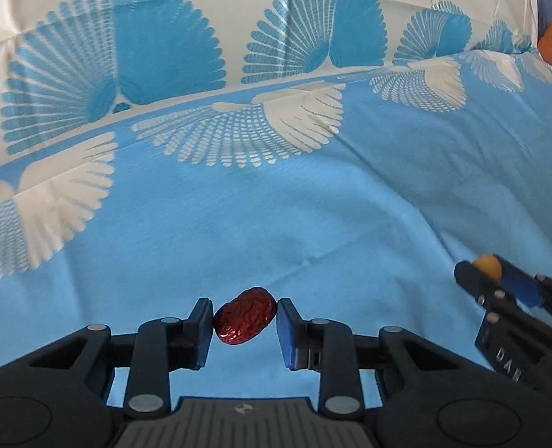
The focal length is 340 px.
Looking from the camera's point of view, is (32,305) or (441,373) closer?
(441,373)

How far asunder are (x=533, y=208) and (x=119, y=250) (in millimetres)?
485

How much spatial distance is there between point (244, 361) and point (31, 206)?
0.263m

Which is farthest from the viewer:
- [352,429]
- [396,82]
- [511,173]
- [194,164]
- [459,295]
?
[396,82]

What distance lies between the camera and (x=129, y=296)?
0.245 metres

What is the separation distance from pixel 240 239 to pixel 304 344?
18.8 centimetres

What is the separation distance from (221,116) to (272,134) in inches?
2.54

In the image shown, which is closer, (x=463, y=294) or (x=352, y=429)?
(x=352, y=429)

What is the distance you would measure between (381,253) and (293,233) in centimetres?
8.1

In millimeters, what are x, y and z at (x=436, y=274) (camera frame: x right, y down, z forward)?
(146, 45, 277)

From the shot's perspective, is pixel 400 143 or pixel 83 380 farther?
pixel 400 143

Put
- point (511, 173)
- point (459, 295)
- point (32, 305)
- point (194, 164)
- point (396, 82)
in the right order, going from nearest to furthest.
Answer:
point (32, 305) < point (459, 295) < point (194, 164) < point (511, 173) < point (396, 82)

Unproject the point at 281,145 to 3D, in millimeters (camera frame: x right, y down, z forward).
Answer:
(7, -86, 358)

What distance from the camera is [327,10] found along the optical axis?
0.393 m

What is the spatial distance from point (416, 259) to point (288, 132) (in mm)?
197

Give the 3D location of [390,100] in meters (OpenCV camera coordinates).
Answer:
(0.167, -0.175, 0.436)

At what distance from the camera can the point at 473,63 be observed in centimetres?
54.6

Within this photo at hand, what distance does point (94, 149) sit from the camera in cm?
32.1

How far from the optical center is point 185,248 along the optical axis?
27.6 centimetres

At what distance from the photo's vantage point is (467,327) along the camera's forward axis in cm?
24.7

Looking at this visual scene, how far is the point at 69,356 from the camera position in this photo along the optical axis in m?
0.074

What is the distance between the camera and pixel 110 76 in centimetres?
30.4

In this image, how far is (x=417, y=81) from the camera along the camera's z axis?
0.473m
